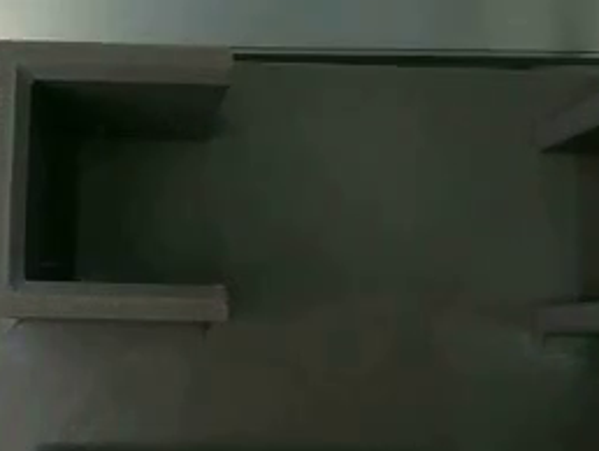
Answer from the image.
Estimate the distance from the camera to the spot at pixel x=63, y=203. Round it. 0.15 m
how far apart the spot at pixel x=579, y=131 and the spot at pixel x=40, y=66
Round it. 0.09 m
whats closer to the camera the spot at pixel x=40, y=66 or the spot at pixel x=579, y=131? The spot at pixel x=40, y=66
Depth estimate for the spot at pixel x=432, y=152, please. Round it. 0.17 m
